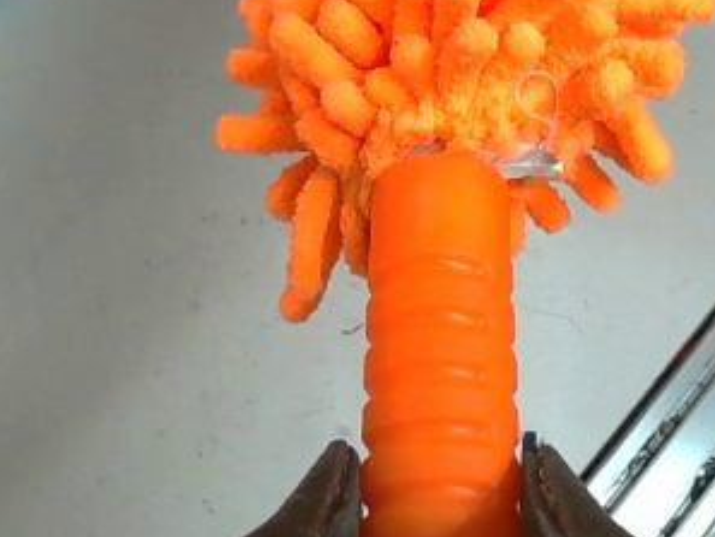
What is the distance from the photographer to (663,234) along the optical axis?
51.1 cm

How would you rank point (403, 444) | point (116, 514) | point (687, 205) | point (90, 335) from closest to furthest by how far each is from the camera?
point (403, 444), point (116, 514), point (90, 335), point (687, 205)

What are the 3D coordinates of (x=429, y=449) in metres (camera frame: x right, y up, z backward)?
(0.010, -0.025, -0.130)

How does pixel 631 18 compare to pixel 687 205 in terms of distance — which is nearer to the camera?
pixel 631 18

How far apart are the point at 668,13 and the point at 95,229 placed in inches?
15.84

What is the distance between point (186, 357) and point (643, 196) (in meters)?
0.263

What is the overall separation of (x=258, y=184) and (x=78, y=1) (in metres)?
0.161

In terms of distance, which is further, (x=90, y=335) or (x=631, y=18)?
(x=90, y=335)

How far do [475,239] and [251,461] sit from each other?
334mm

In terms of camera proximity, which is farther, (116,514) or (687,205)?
(687,205)

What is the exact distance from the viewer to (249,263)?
50.5 cm

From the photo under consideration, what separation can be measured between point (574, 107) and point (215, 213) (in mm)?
380

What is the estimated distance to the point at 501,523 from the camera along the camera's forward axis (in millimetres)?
126

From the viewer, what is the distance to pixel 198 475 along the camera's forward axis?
0.455m

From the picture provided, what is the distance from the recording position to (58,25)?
1.871ft

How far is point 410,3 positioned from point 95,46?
447mm

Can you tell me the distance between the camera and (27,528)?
44.6 centimetres

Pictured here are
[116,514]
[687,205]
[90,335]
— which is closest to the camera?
[116,514]

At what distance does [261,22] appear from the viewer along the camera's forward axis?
0.556ft

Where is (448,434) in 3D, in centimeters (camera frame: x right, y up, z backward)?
(1.3, -2.3, -13.1)

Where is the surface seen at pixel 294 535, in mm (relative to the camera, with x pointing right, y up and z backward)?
(-7, -29, -102)

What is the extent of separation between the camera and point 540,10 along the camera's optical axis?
0.492ft

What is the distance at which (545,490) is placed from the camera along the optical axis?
0.380 feet
